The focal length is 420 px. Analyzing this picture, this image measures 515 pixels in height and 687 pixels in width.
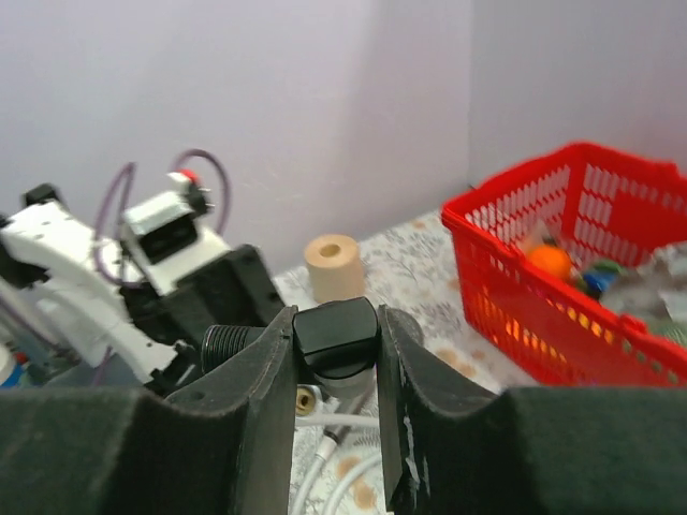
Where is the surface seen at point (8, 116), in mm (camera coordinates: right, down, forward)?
(-512, -222, 635)

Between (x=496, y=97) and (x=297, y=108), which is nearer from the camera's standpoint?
(x=297, y=108)

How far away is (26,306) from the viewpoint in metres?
0.757

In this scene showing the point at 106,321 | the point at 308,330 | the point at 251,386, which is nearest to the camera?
the point at 251,386

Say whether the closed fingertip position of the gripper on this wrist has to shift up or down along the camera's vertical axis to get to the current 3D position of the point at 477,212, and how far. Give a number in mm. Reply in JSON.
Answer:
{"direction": "up", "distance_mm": 96}

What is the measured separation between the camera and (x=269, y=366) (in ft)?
0.299

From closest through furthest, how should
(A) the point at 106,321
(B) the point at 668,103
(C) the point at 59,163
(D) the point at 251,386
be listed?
(D) the point at 251,386 < (A) the point at 106,321 < (B) the point at 668,103 < (C) the point at 59,163

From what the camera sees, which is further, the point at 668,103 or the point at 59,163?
the point at 59,163

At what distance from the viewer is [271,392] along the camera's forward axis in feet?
0.256

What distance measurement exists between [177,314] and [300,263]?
731 mm

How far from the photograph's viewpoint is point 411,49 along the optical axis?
0.851 meters

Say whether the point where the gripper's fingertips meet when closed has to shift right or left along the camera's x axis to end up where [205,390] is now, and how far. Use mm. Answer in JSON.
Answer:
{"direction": "left", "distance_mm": 24}

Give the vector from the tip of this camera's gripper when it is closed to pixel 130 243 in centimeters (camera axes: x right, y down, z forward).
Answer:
(-14.6, -3.2, 14.0)

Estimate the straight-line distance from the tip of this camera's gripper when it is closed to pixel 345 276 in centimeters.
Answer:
63.4

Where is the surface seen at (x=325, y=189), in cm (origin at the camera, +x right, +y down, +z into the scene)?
(-4.0, -16.2, 93.8)

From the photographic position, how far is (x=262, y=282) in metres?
0.305

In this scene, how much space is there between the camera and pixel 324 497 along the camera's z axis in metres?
0.559

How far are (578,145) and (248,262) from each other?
0.630m

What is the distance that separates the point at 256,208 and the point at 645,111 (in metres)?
0.706

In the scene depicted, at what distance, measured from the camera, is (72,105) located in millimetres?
661

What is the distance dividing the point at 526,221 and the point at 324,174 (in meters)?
0.423

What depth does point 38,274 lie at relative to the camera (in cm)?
51.6

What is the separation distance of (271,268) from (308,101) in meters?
0.383

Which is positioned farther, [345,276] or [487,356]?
[345,276]

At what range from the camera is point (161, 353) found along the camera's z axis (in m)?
0.574

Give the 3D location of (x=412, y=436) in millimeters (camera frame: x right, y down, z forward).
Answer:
(10, 26, 64)

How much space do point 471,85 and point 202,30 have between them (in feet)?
1.931
